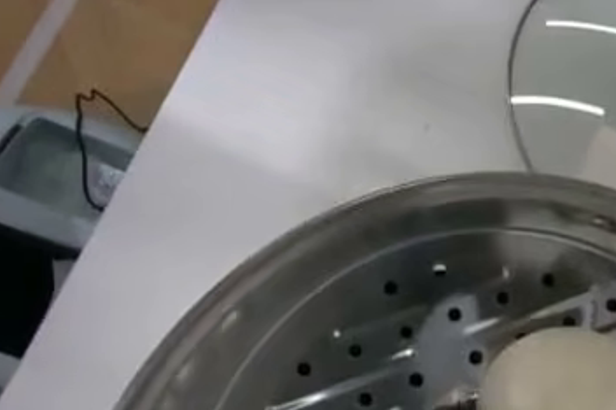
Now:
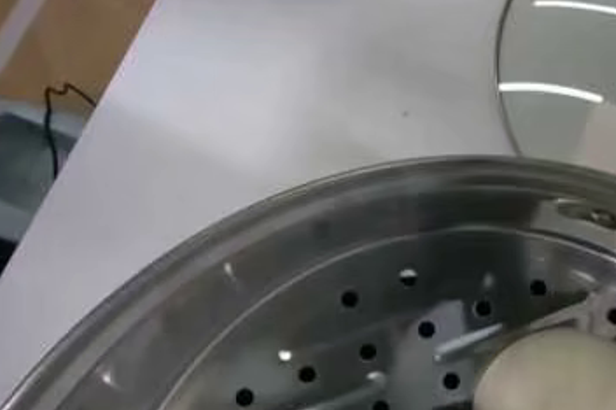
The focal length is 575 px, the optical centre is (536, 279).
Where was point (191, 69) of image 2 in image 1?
[236, 86]
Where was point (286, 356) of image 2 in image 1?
[337, 334]
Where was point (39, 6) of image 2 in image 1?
[66, 14]
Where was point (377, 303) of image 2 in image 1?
[412, 292]
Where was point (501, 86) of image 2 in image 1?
[512, 99]
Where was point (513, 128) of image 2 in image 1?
[523, 138]
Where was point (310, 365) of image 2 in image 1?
[357, 343]
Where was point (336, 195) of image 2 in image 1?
[394, 203]
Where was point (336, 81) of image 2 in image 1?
[365, 97]
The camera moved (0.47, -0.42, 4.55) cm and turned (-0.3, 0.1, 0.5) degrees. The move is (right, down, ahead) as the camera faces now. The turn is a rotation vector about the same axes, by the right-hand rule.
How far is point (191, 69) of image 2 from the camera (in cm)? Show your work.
In image 1: (236, 86)
Lens distortion: small
Without the rotation = (236, 86) rotated by (0.3, -0.1, -0.5) degrees = (233, 85)
Parallax in x = 233 − 191 = 42 px
Pixels from centre = 233 − 536 = -303 px
Depth = (focal length × move right − pixels from centre × move ahead) ÷ parallax = (575 × 0.47 − (-303) × 4.55) ÷ 42 = (270.25 − (-1378.65)) ÷ 42 = 1648.9 ÷ 42 = 39.3 cm
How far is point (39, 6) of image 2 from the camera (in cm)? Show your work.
In image 1: (66, 14)
Lens distortion: small
Without the rotation = (66, 14) rotated by (0.3, -0.1, -0.5) degrees = (61, 14)
Parallax in x = 61 − 39 = 22 px
Pixels from centre = 61 − 536 = -475 px
Depth = (focal length × move right − pixels from centre × move ahead) ÷ parallax = (575 × 0.47 − (-475) × 4.55) ÷ 22 = (270.25 − (-2161.25)) ÷ 22 = 2431.5 ÷ 22 = 110.5 cm
